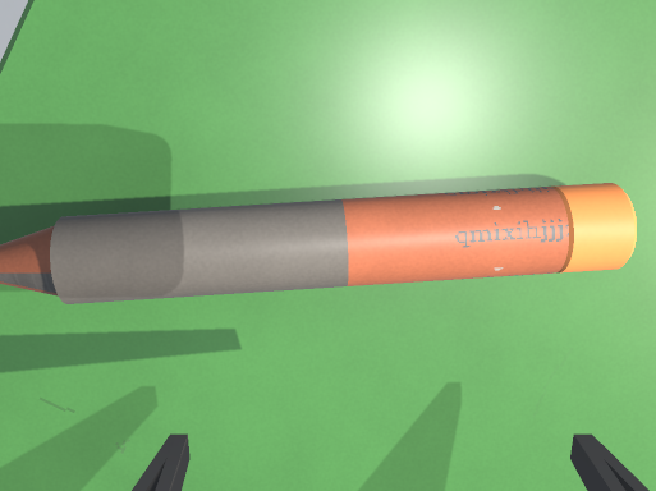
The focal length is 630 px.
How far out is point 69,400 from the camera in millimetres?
146

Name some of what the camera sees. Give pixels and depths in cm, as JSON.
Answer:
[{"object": "marker", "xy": [317, 244], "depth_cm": 12.5}]

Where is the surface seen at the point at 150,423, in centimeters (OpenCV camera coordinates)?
(-4.2, 4.2, 14.8)

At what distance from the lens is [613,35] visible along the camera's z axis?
5.57 inches

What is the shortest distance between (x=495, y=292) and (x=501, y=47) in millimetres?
55

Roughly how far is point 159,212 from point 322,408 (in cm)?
6.1

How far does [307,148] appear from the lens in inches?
5.54

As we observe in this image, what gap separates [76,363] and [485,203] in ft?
0.325

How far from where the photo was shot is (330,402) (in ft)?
0.494

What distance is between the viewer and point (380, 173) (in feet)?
0.468

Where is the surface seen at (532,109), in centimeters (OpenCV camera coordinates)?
(4.6, -3.1, 14.3)

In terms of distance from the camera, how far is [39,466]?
148 millimetres

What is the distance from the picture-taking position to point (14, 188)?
0.138 m

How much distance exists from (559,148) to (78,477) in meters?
0.136

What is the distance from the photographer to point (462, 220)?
128mm
